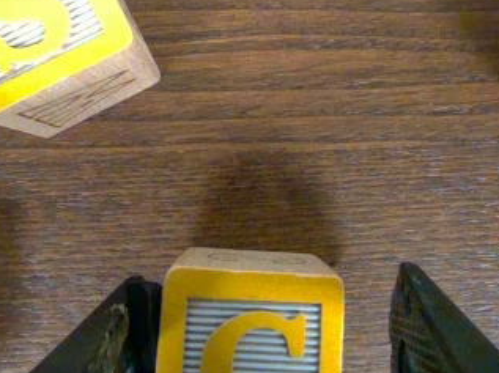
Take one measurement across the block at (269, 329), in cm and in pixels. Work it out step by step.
True span ≈ 2.9 cm
Opposite edges: (160, 325), (343, 332)
Span in the image = √((343 - 160)² + (332 - 325)²) = 183 px
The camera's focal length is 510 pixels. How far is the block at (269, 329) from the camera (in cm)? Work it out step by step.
Distance from the camera = focal length · true span / span in the image = 510 · 2.9 / 183 = 8.1 cm
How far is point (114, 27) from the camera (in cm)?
8.9
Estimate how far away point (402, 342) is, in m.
0.071
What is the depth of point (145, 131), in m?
0.117
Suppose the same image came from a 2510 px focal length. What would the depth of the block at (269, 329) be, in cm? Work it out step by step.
Distance from the camera = focal length · true span / span in the image = 2510 · 2.9 / 183 = 39.8 cm
